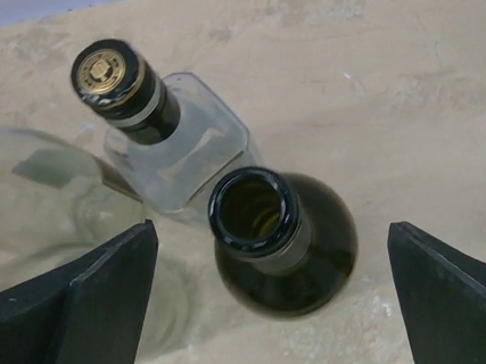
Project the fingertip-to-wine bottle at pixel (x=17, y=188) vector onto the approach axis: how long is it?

97 millimetres

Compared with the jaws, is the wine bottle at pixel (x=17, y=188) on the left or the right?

Left

